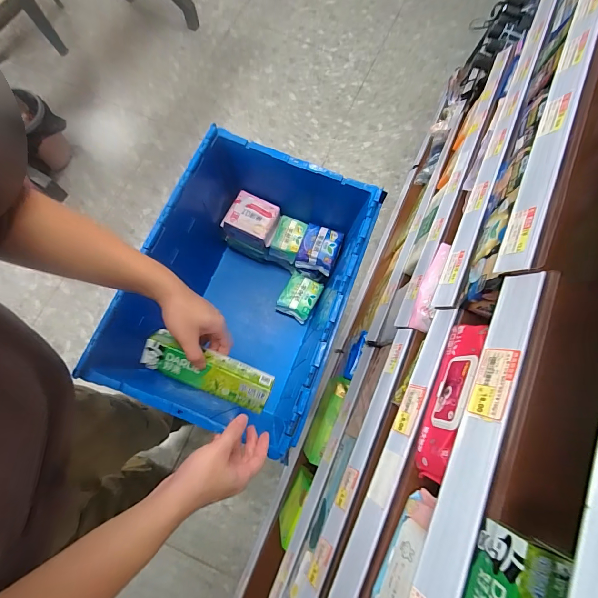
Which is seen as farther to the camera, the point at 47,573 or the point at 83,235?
the point at 83,235

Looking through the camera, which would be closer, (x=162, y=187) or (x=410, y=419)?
(x=410, y=419)

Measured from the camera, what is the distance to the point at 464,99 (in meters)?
1.402

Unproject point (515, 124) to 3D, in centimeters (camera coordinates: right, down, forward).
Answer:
(41.1, -32.9, 64.2)

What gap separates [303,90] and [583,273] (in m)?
1.976

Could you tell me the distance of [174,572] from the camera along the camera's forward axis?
4.218 feet

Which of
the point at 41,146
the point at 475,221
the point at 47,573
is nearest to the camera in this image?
the point at 47,573

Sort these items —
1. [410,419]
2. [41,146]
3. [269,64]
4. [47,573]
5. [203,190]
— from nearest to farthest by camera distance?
[47,573] < [410,419] < [203,190] < [41,146] < [269,64]

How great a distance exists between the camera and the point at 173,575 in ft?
4.212

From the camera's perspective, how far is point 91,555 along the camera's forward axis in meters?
0.326

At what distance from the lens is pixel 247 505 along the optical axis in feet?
4.418

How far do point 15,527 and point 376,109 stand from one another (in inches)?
86.04

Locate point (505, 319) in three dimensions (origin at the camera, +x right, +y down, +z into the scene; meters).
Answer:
(0.214, 0.021, 0.352)

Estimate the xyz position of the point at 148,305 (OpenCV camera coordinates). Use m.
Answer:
(-0.338, 0.014, 0.762)

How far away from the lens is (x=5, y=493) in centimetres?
35.1

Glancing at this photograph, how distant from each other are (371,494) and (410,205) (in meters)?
1.369

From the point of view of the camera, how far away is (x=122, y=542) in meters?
0.337

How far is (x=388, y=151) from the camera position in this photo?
5.987 ft

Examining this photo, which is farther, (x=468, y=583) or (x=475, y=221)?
(x=475, y=221)

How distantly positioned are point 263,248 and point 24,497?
0.731 m

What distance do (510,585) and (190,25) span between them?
9.519 ft

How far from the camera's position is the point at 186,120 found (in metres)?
1.845

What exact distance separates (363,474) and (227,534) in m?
1.027
